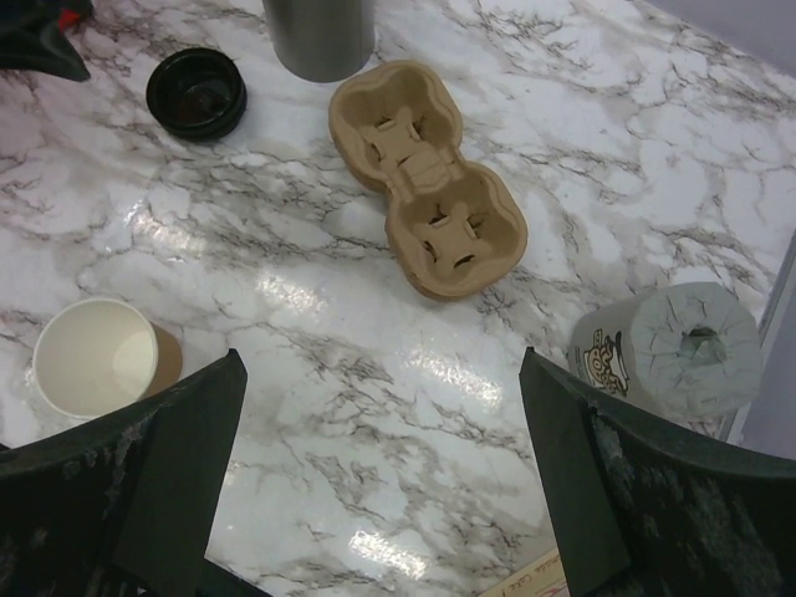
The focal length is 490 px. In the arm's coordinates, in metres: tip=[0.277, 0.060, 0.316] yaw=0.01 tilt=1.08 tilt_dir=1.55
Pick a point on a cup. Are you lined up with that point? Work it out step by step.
Cup: at (101, 357)
Where the gripper would land if it went straight down: (377, 390)
Offset right in the picture ≈ -0.250 m
Offset up in the picture ≈ 0.030 m
Picture right, in the arm's axes = (cos(yaw), sin(yaw)) = (cos(0.01), sin(0.01)) = (1.000, 0.010)
Picture up, in the arm's axes = (-sin(yaw), cos(yaw)) = (-0.010, 1.000)
Move = offset right × picture right + offset up × picture up = -0.250 × (1.000, 0.010) + 0.030 × (-0.010, 1.000) = (-0.250, 0.028) m
New position = tip + move = (0.277, 0.060) + (-0.250, 0.028) = (0.027, 0.088) m
Length of the move = √((-0.250)² + 0.028²) = 0.252 m
Lined up (within 0.02 m)? 0.252 ≥ 0.02, so no
